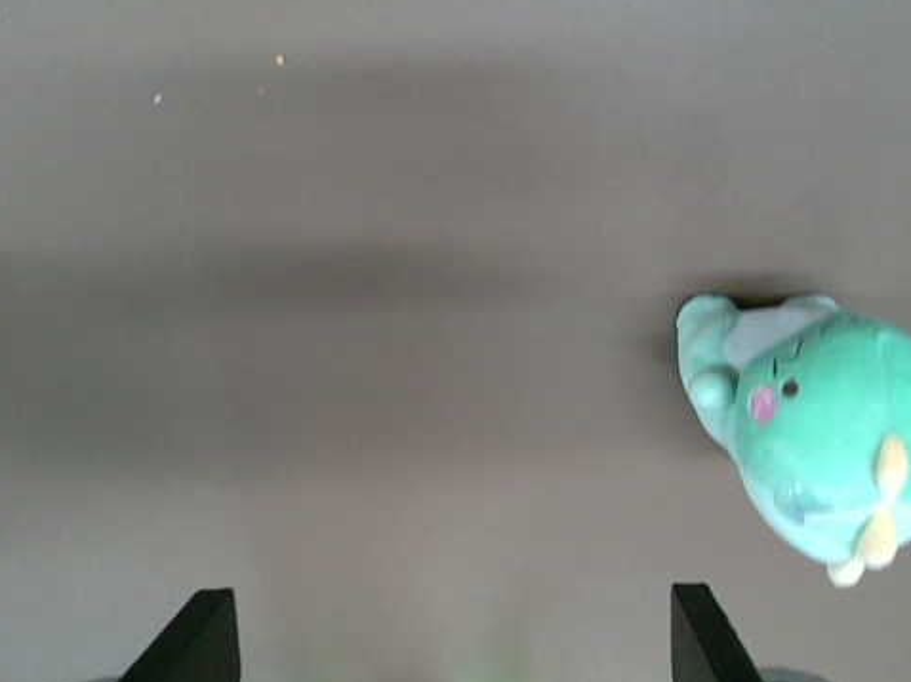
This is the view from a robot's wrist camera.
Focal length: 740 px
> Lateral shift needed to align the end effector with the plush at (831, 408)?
For the plush at (831, 408): 15.8 cm right.
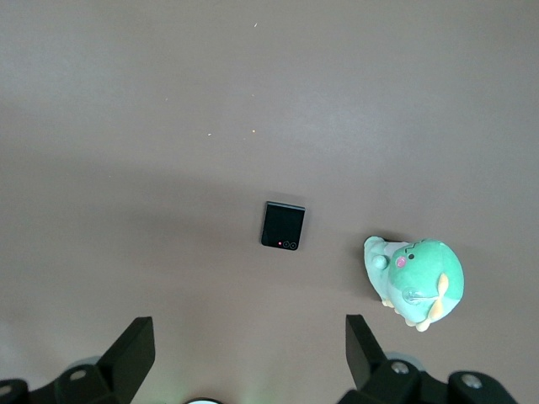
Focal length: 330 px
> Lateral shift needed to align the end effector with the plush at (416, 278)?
For the plush at (416, 278): 21.6 cm right.
